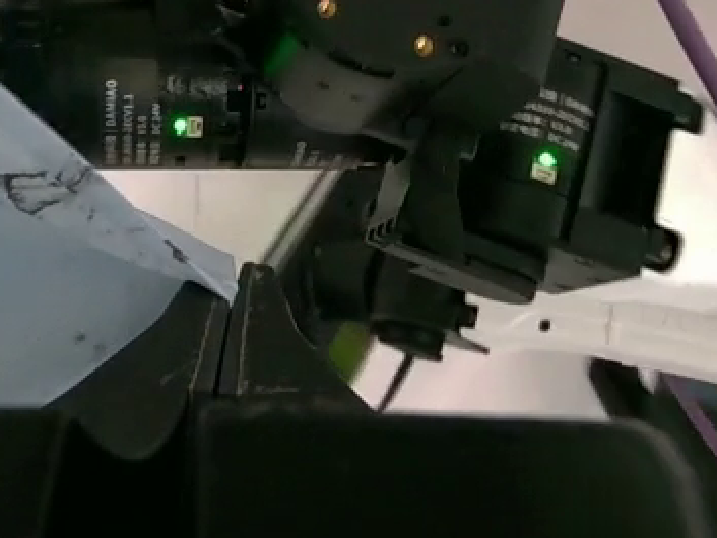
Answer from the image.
Input: Which is closer: the spot at pixel [250, 220], the spot at pixel [677, 61]?
Output: The spot at pixel [250, 220].
Input: Checking: how far is the spot at pixel [256, 325] from the spot at pixel [711, 19]?
Output: 0.599 m.
Input: Let me know how far beyond the spot at pixel [338, 382] the spot at pixel [711, 19] sits along the viewing direction.
Output: 0.514 m.
Input: Measure how far the spot at pixel [445, 159] and the spot at pixel [338, 382] are from each other.
Output: 0.143 m.
Input: What is the direct line distance between the spot at pixel [510, 76] and the spot at pixel [677, 61]?
Output: 0.532 m.
Input: What's the depth of the spot at pixel [256, 325] in this frame?
Output: 0.108 m.
Input: Could you estimate how much farther the spot at pixel [445, 159] is from the camera than the spot at pixel [510, 76]?
Output: 0.044 m.
